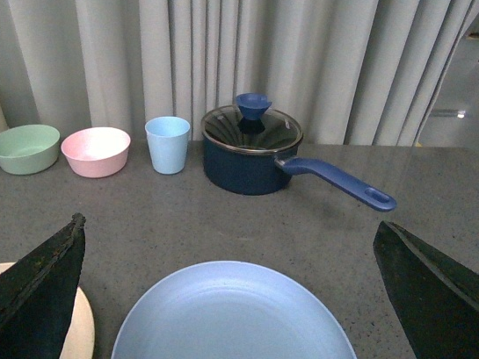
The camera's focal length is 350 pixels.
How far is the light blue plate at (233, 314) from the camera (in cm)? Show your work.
Physical span ≈ 19.8 cm
Opposite edges: (131, 309), (329, 309)
Span in pixels = 329 - 131 = 198 px
Distance from the camera = focal length · physical span / span in pixels = 350 · 19.8 / 198 = 35.0 cm
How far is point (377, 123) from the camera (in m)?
0.694
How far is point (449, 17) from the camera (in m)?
0.577
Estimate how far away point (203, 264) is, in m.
0.397
